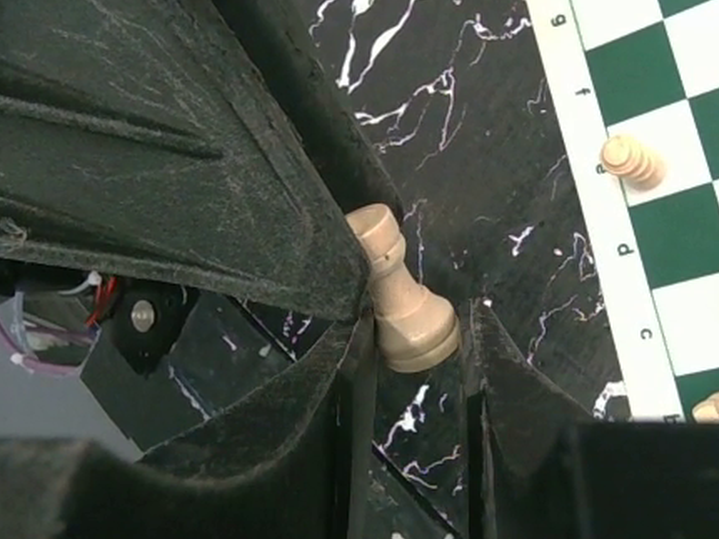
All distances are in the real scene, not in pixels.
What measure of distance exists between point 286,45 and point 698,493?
0.128 m

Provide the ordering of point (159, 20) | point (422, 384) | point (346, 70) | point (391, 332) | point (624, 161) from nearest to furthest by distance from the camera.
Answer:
1. point (159, 20)
2. point (391, 332)
3. point (624, 161)
4. point (422, 384)
5. point (346, 70)

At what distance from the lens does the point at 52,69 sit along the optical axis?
0.117 metres

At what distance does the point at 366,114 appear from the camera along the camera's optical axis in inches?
15.16

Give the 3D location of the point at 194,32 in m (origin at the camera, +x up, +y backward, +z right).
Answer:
(0.036, -0.111, -0.024)

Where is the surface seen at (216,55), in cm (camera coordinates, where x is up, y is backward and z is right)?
(3.3, -11.3, -2.1)

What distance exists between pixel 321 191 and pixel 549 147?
22.7 centimetres

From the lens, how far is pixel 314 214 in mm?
122

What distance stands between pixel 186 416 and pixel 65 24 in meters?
0.375

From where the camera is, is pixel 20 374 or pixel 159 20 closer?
pixel 159 20

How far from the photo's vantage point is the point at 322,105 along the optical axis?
0.148m

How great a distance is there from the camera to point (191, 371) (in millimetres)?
461

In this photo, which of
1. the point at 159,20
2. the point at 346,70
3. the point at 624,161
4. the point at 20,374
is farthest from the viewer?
the point at 20,374

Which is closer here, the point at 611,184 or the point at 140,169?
the point at 140,169

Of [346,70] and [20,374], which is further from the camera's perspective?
[20,374]

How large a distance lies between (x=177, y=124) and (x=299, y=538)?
72mm

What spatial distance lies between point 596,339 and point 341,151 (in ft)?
0.656

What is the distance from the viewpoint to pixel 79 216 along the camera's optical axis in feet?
0.415

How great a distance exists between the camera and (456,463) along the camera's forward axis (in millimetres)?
350

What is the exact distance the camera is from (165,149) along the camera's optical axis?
120 millimetres

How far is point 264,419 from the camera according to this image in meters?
0.089

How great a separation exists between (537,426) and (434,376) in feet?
0.915

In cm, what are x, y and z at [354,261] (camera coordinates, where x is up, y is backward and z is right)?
(0.2, -12.6, 0.0)
